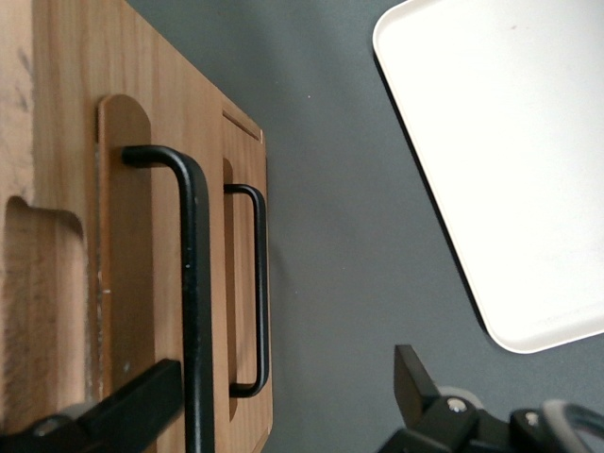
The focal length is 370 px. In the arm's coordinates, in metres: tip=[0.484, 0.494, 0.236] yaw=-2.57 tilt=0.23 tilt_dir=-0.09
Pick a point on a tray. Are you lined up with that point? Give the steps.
Tray: pixel (495, 80)
Going straight down, the gripper lands at: (340, 277)
Offset right in the image ≈ 0.163 m
Offset up in the image ≈ 0.202 m
Image right, in the arm's axes = (cos(yaw), sin(yaw)) = (cos(-2.57), sin(-2.57)) = (-0.841, -0.541)
Image up, in the arm's axes = (-sin(yaw), cos(yaw)) = (0.541, -0.841)
Move = offset right × image right + offset up × image up = 0.163 × (-0.841, -0.541) + 0.202 × (0.541, -0.841) = (-0.028, -0.258) m
Goal = tip + move = (0.484, 0.494) + (-0.028, -0.258) = (0.456, 0.236) m
Distance to move = √((-0.028)² + (-0.258)²) = 0.260 m
Lined up (within 0.02 m)? 0.260 ≥ 0.02, so no
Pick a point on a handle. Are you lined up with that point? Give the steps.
Handle: pixel (238, 391)
Going straight down, the gripper lands at: (340, 277)
Offset right in the image ≈ -0.069 m
Offset up in the image ≈ -0.074 m
Image right, in the arm's axes = (cos(yaw), sin(yaw)) = (cos(-2.57), sin(-2.57)) = (-0.841, -0.541)
Image up, in the arm's axes = (-sin(yaw), cos(yaw)) = (0.541, -0.841)
Move = offset right × image right + offset up × image up = -0.069 × (-0.841, -0.541) + (-0.074) × (0.541, -0.841) = (0.018, 0.100) m
Goal = tip + move = (0.484, 0.494) + (0.018, 0.100) = (0.502, 0.594) m
Distance to move = √(0.018² + 0.100²) = 0.102 m
Lined up (within 0.02 m)? 0.102 ≥ 0.02, so no
